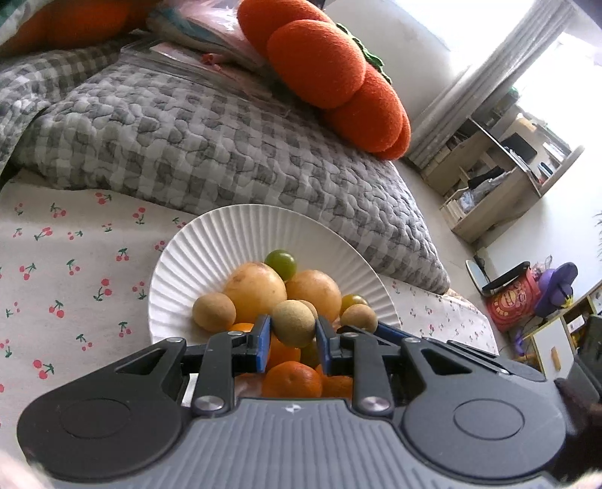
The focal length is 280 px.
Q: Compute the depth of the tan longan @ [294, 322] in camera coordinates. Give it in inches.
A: Roughly 5.6in
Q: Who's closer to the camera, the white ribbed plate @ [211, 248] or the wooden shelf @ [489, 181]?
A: The white ribbed plate
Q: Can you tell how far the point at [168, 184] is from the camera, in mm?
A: Roughly 229mm
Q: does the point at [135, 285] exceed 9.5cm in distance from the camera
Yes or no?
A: Yes
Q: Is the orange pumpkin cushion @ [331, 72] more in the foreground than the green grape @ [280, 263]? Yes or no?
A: No
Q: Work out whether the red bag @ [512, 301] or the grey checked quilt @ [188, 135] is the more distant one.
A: The red bag
